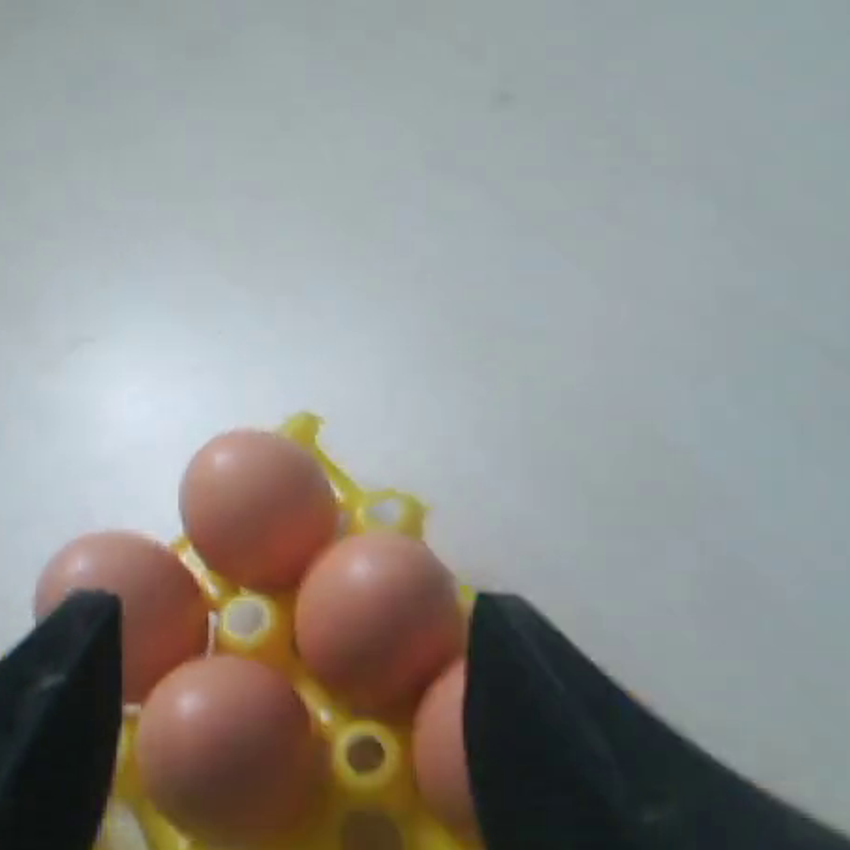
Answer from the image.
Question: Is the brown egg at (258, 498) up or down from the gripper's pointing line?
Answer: Down.

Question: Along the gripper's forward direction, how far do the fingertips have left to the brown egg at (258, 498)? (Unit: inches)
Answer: About 4.6 inches.

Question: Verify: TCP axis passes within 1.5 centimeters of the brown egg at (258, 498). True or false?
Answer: False.

